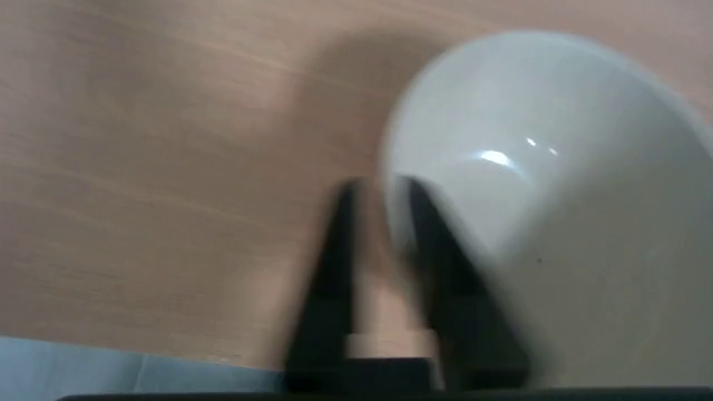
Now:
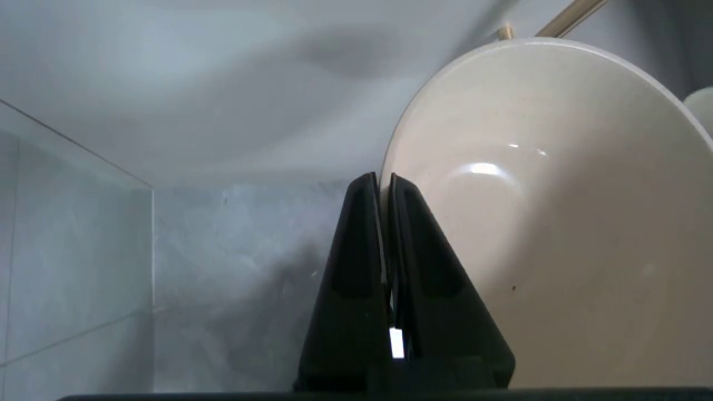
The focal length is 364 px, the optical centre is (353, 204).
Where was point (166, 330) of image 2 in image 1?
out of view
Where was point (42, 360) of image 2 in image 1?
out of view
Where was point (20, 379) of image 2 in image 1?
out of view
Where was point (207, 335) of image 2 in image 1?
out of view
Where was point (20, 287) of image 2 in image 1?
out of view
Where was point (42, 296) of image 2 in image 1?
out of view
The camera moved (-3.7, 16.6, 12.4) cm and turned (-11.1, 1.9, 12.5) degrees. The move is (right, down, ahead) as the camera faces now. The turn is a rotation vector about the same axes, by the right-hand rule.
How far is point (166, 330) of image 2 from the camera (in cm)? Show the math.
In image 1: out of view, so can't triangulate
Depth ≈ 67.2 cm
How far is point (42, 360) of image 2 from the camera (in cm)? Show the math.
In image 1: out of view, so can't triangulate
Depth ≈ 37.1 cm
